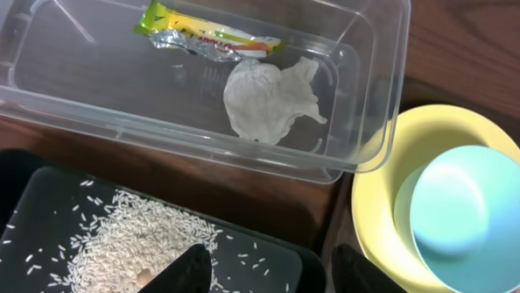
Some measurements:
Prompt: Left or right of the claw is the bowl at (x=470, y=210)?
Response: Right.

Prompt: How much farther forward along the gripper's axis is the bowl at (x=470, y=210) than the fingertips (inches)?
Response: 6.1 inches.

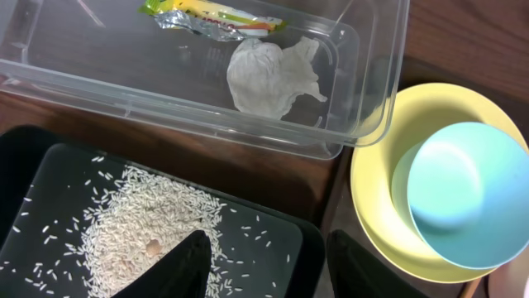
Prompt: Left or right of the claw is the black tray at (x=46, y=161)?
Response: Left.

Prompt: How much farther forward along the gripper's axis is the black tray at (x=46, y=161) than the fingertips (inches)?
Response: 5.5 inches.

